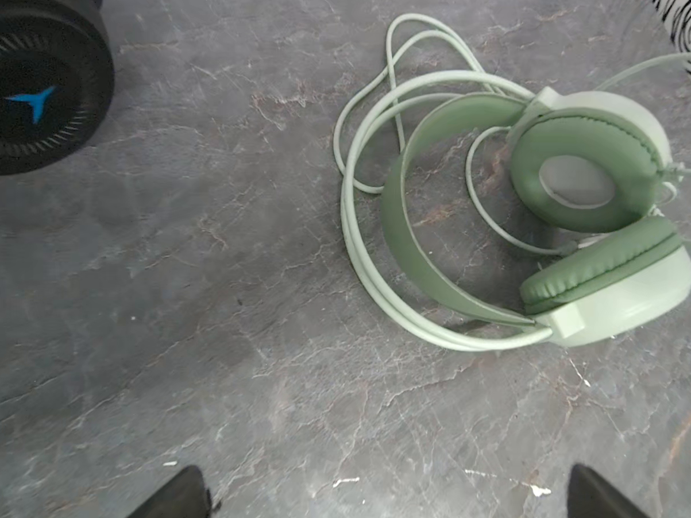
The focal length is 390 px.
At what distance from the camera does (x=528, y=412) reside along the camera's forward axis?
258 mm

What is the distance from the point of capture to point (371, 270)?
0.217 metres

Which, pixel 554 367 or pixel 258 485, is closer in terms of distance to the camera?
pixel 258 485

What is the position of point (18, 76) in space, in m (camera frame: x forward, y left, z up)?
(0.173, 0.131, 0.069)

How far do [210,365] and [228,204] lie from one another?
3.53 inches

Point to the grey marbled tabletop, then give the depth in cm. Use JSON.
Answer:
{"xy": [139, 360], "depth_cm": 21.3}

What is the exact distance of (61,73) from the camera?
0.184m

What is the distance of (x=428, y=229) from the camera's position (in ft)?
0.914

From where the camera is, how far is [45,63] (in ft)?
0.580

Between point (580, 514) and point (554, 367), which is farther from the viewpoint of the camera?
point (554, 367)

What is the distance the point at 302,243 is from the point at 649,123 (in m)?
0.231

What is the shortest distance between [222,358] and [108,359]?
0.176 feet

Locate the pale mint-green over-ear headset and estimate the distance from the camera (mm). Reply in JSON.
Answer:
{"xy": [598, 272], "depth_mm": 204}

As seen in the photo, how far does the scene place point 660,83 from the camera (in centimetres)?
40.9

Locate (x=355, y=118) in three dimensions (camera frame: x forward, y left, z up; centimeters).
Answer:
(28.7, -0.9, 9.7)

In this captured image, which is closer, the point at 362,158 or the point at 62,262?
the point at 62,262

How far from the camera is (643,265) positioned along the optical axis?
0.643ft

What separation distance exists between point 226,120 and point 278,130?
0.109 ft

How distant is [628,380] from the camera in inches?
11.30
